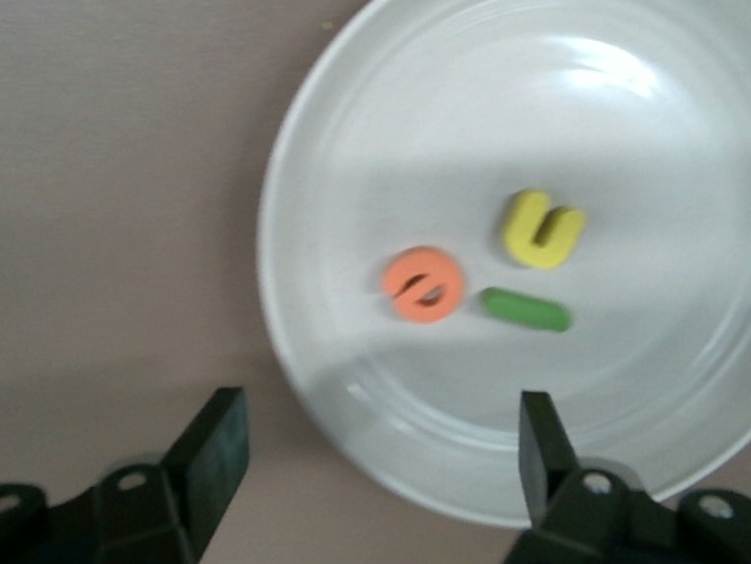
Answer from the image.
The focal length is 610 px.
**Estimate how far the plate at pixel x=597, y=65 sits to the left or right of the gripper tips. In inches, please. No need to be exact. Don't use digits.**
Three inches right

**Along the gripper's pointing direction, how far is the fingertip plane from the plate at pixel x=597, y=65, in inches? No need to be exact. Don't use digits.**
Two inches

